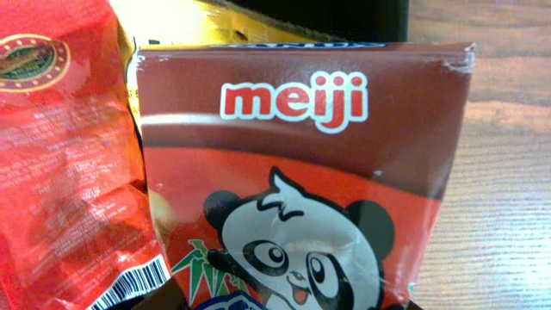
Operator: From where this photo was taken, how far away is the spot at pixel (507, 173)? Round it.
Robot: Roughly 18 cm.
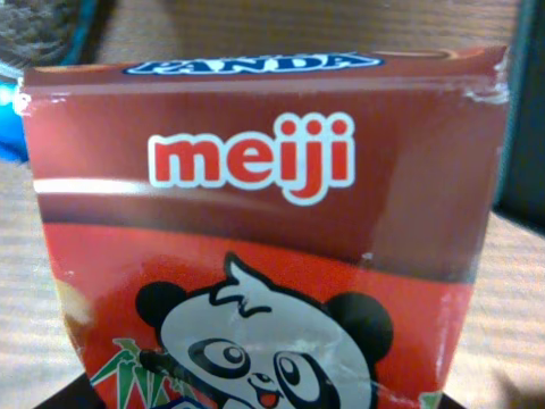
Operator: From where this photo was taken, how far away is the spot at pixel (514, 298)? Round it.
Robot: Roughly 14 cm.
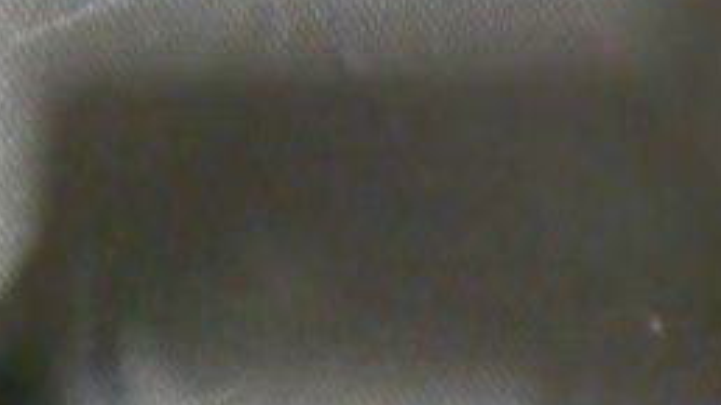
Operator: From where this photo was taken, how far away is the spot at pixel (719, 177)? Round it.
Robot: Roughly 9 cm.
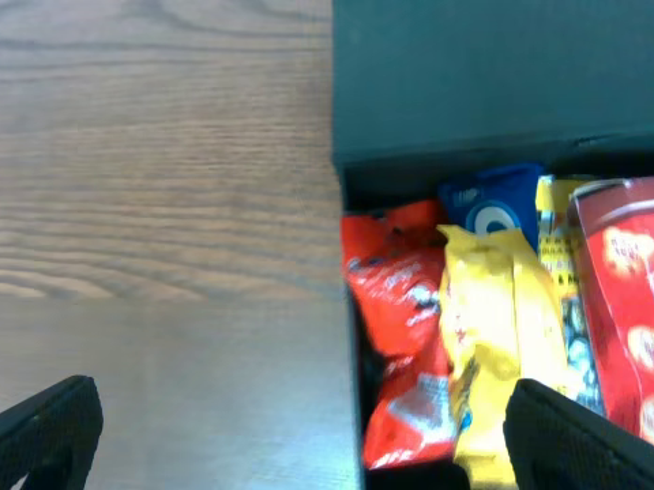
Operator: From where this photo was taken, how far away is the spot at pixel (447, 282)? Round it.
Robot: Roughly 21 cm.
